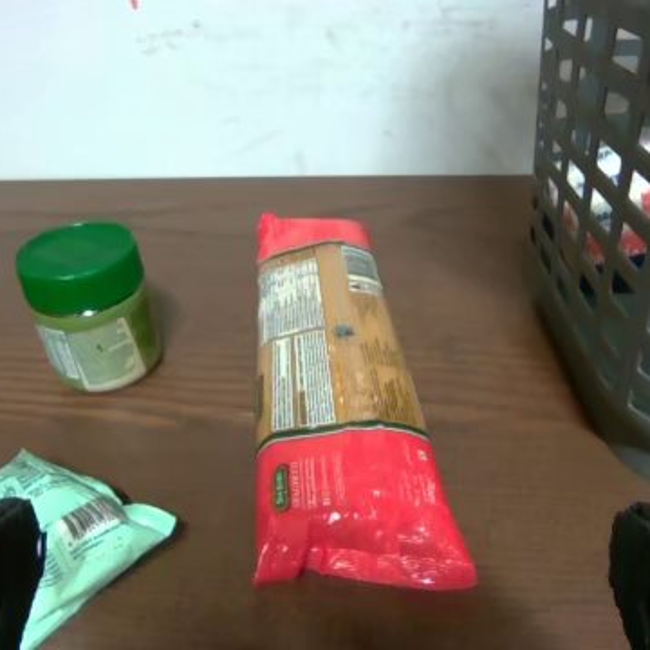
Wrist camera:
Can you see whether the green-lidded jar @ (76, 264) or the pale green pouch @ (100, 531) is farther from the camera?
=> The green-lidded jar lies farther out.
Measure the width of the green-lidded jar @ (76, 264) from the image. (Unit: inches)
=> Somewhere near 2.4 inches.
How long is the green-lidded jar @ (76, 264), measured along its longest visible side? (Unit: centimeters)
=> I make the green-lidded jar @ (76, 264) about 9.9 centimeters.
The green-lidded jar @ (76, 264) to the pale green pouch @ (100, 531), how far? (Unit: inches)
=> approx 5.8 inches
